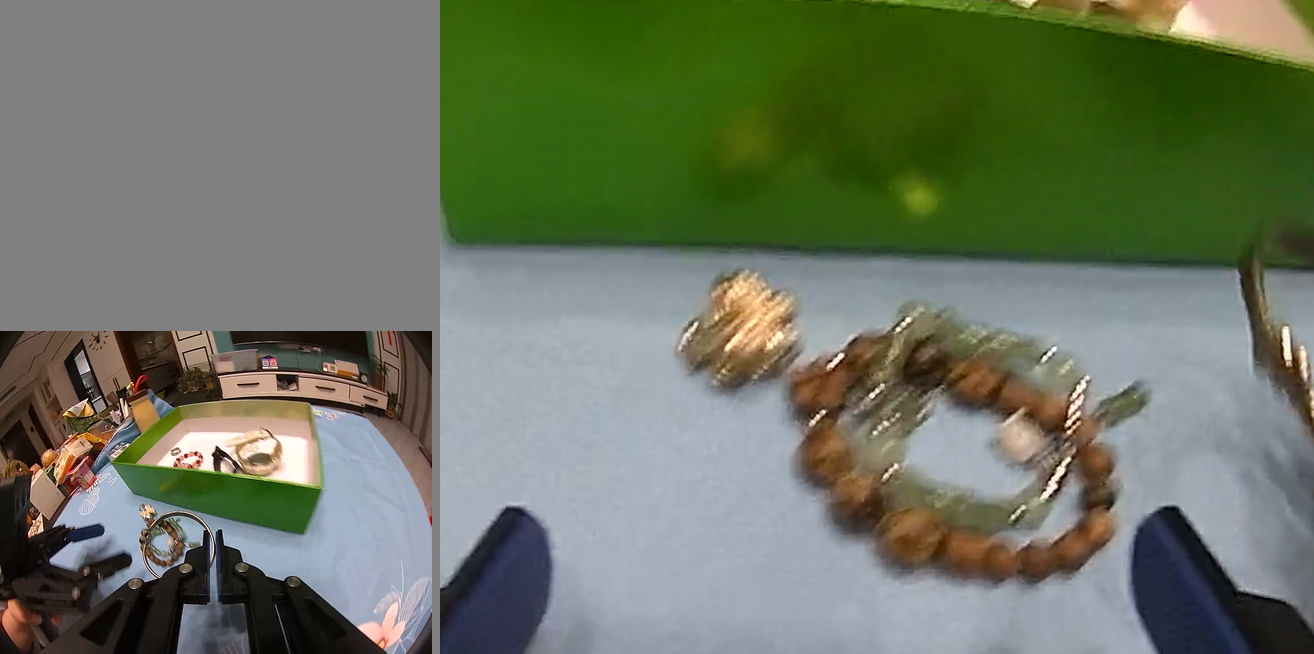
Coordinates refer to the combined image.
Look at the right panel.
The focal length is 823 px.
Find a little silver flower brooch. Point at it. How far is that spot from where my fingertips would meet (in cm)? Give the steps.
Where the fingertips would meet: at (836, 504), depth: about 13.1 cm
Little silver flower brooch: at (739, 330), depth: about 16.7 cm
Ahead = object depth - fingertip depth = 16.7 - 13.1 = 3.6 cm
Right of the fingertips: about -2.0 cm
Down from the fingertips: about -2.7 cm
Distance = sqrt(ahead^2 + right^2 + down^2) = sqrt(3.6^2 + (-2.0)^2 + (-2.7)^2) = 4.9 cm
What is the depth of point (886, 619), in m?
0.146
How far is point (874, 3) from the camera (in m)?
0.142
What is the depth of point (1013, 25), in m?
0.148
